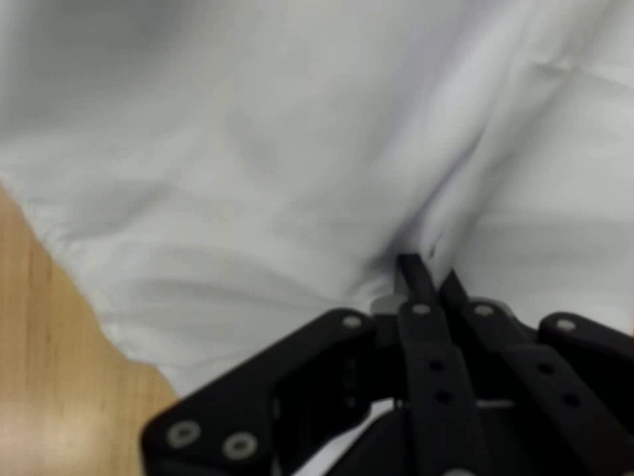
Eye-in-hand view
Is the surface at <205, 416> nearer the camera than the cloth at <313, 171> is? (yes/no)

yes

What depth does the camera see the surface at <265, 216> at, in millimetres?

Roughly 166 mm from the viewpoint.

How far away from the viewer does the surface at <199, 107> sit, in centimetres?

16.0 cm.

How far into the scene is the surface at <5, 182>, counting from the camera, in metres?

Somewhere near 0.167 m.

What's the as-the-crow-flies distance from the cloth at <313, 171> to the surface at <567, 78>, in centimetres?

About 8.8 cm, straight-line.

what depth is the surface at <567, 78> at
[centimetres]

Approximately 15.4 cm.

